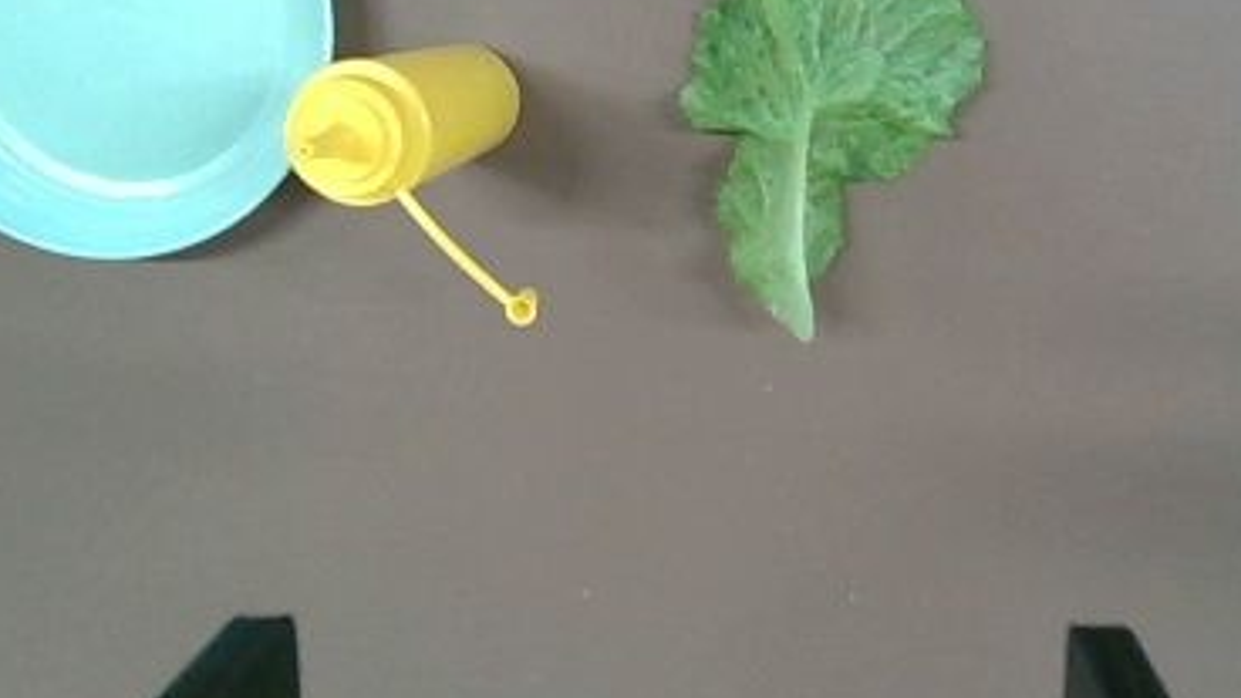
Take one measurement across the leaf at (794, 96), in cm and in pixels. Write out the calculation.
Physical size ≈ 10.3 cm
Opposite edges: (698, 30), (901, 170)
Size in the image = √((901 − 698)² + (170 − 30)²) = 247 px
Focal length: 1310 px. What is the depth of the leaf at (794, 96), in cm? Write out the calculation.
Depth = focal length × physical size ÷ size in the image = 1310 × 10.3 ÷ 247 = 54.6 cm
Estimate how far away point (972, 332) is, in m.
0.566
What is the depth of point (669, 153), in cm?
55.8
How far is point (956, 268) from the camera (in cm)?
56.2
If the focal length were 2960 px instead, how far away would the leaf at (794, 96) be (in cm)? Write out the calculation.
Depth = focal length × physical size ÷ size in the image = 2960 × 10.3 ÷ 247 = 123.4 cm
